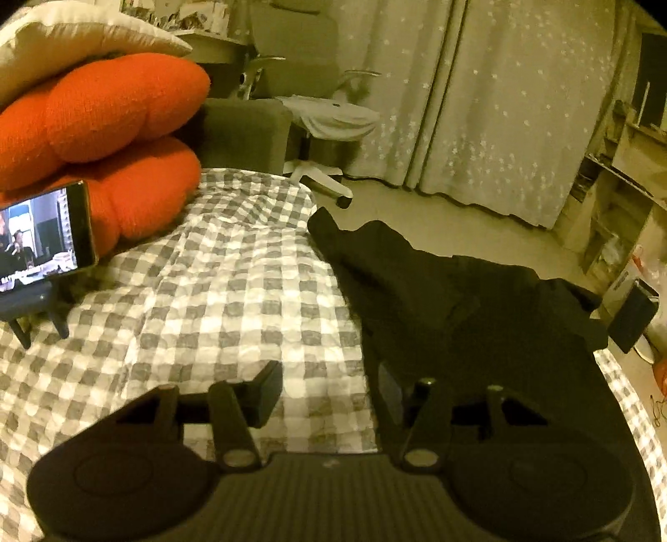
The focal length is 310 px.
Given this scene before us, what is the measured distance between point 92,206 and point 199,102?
198mm

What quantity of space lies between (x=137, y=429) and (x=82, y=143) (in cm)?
31.8

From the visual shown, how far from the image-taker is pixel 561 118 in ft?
4.44

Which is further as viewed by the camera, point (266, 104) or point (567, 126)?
point (567, 126)

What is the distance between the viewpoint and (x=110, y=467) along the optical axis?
48 mm

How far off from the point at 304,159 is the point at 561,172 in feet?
5.64

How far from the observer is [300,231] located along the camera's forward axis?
16.21 inches

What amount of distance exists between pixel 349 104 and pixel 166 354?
1397mm

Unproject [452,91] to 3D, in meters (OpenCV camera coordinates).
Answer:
(0.679, -1.128, 1.369)

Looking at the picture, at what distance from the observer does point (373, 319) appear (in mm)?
285

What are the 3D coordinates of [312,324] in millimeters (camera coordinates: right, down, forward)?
(-16, 26, 273)

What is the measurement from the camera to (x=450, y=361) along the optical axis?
0.26 meters

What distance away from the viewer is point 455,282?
34.8 centimetres

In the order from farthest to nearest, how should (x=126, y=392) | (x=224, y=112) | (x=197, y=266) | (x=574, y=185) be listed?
(x=574, y=185)
(x=224, y=112)
(x=197, y=266)
(x=126, y=392)

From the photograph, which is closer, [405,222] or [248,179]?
[248,179]

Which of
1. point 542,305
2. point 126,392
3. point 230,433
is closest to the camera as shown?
point 230,433

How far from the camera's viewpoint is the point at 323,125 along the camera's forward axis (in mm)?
1084

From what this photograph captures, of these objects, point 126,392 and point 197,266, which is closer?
point 126,392

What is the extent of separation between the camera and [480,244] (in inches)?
58.51

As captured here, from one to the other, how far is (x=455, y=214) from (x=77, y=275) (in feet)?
6.01

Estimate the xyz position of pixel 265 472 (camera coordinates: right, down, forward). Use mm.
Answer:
(-13, 36, 56)

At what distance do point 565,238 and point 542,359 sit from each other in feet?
7.03

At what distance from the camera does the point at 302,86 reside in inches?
50.06
